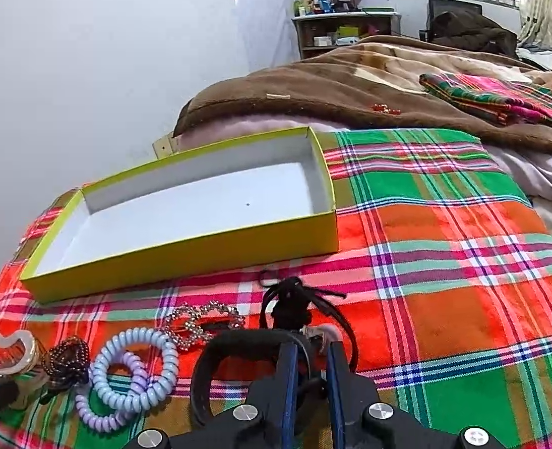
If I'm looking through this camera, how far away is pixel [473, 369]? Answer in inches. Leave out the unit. 4.5
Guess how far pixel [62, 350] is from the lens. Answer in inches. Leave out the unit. 6.2
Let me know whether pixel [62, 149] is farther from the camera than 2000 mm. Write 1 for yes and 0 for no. 0
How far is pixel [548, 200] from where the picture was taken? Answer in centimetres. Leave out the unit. 34.6
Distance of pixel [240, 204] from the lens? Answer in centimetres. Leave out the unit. 26.5
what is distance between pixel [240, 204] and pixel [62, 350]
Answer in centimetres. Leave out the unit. 18.3
